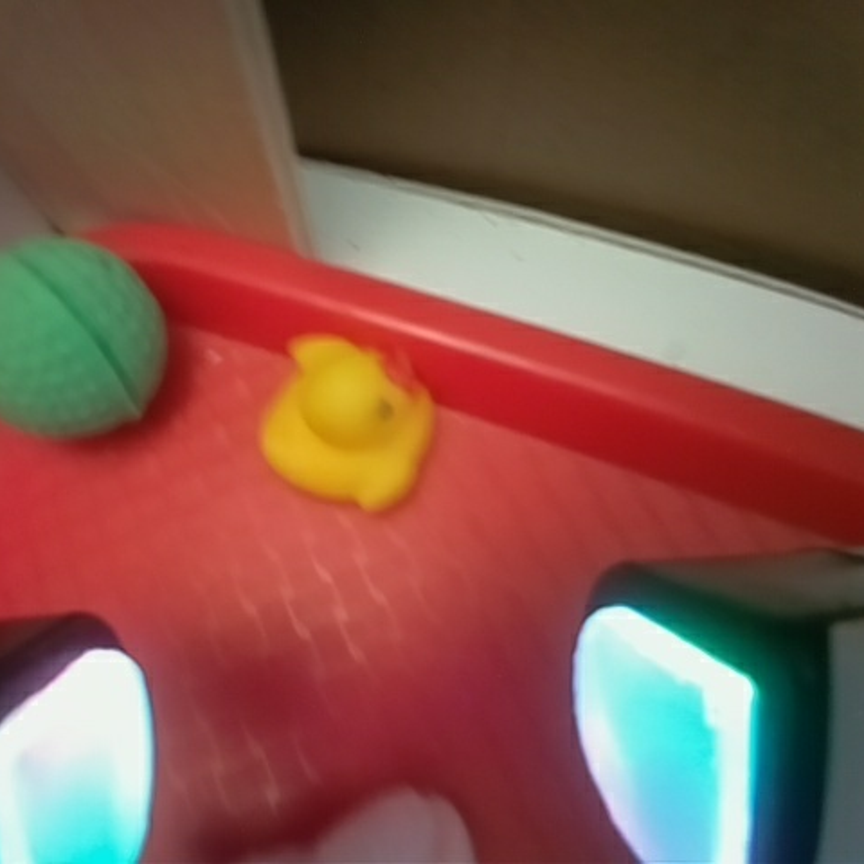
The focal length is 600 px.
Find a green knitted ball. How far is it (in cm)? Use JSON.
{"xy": [58, 335], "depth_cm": 10.5}
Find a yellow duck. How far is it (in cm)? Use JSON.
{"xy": [348, 422], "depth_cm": 10.6}
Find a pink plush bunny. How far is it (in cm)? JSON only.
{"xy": [373, 832], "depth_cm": 8.8}
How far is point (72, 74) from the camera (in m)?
0.099
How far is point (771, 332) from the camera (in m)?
0.139
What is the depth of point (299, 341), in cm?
12.9
